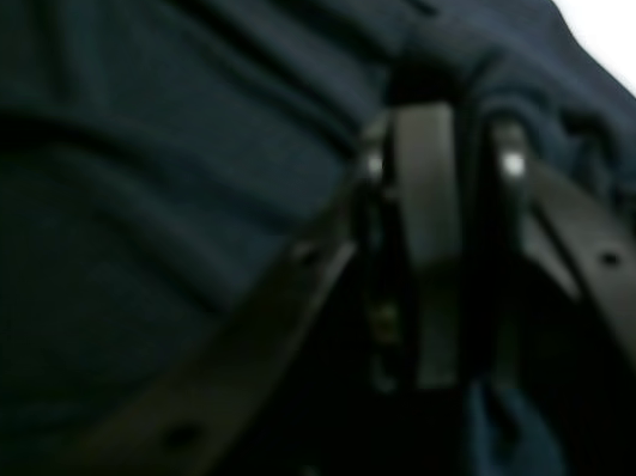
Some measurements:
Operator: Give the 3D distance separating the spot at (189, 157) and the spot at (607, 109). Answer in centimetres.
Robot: 21.9
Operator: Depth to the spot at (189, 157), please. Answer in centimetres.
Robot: 30.1
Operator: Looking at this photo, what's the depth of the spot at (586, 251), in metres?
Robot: 0.078
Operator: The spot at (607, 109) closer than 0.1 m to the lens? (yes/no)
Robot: No
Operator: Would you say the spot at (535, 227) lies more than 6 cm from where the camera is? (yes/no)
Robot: Yes
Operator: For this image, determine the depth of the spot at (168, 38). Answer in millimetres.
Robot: 325
